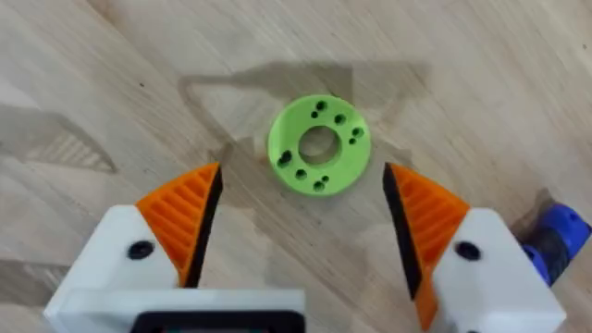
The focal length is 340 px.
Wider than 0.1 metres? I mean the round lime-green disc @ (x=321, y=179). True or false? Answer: False
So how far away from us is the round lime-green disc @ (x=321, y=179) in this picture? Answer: 0.29 metres
